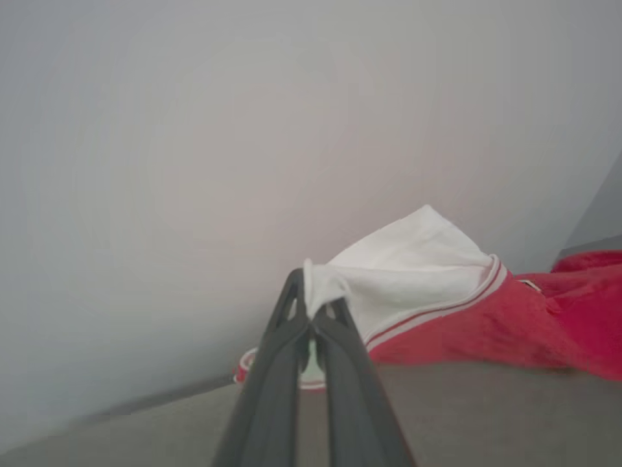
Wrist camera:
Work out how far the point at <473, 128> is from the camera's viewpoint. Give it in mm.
Roughly 326 millimeters.
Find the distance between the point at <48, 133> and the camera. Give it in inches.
Roughly 9.0 inches.
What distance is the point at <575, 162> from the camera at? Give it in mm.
Roughly 402 millimeters.
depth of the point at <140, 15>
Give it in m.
Roughly 0.204 meters.
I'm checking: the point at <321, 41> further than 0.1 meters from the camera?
Yes.
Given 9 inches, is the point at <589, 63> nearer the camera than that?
No.
